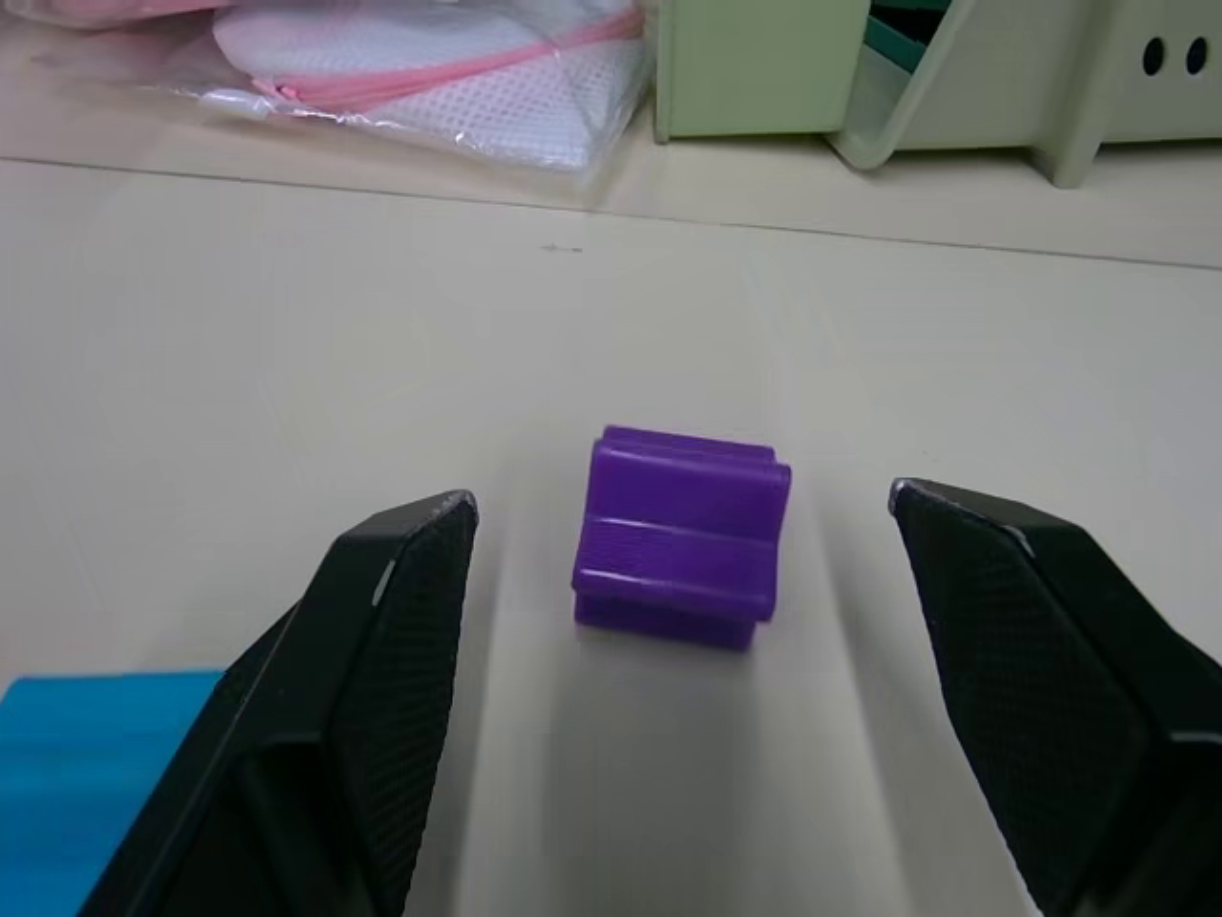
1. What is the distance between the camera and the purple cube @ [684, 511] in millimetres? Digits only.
118
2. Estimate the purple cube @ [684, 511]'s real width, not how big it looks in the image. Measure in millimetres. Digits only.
30
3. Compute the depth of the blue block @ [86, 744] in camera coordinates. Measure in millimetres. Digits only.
84
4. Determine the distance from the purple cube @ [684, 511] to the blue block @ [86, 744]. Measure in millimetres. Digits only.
82
